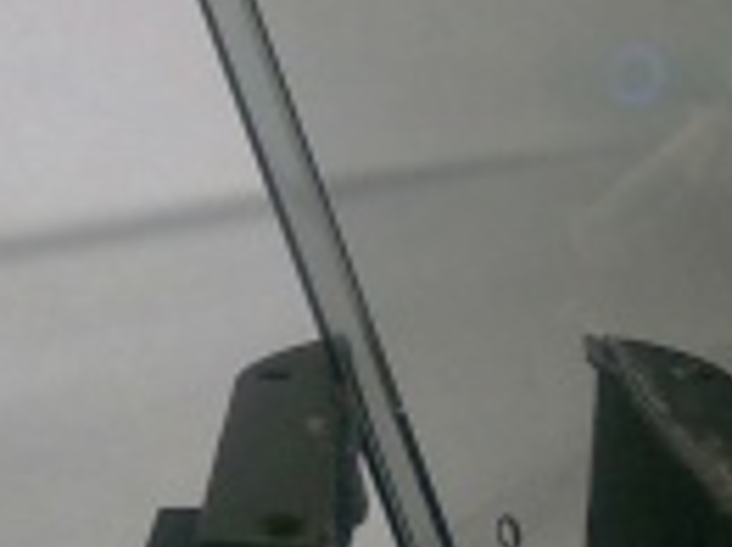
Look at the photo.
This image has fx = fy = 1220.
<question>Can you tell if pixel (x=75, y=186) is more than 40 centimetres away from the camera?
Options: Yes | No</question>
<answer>No</answer>
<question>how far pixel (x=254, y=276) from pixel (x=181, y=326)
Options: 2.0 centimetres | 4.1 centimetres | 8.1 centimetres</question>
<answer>2.0 centimetres</answer>
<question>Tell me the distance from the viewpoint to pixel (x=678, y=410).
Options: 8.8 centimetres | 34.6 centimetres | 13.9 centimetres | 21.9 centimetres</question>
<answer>8.8 centimetres</answer>
